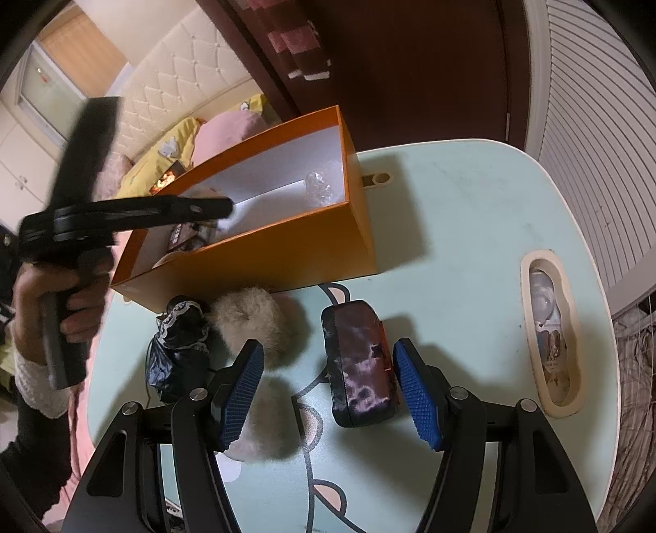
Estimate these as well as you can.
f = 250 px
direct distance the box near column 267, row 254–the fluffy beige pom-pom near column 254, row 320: 1.6in
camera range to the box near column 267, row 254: 5.8in
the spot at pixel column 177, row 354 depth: 5.9in
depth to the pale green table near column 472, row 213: 6.4in
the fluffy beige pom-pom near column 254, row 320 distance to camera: 5.9in
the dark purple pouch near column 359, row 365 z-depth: 4.2in
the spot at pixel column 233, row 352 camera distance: 5.6in
